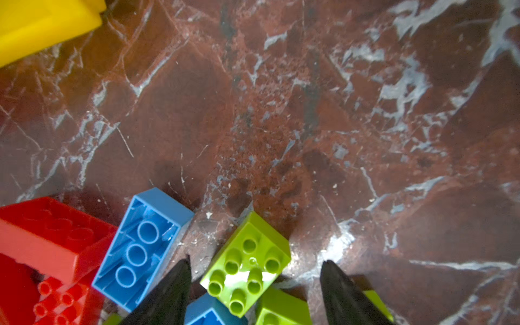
(1) whats the distance to the lime brick at (247, 253) from the gripper fingers
Use inches.
Solution: The gap is 0.3 in.
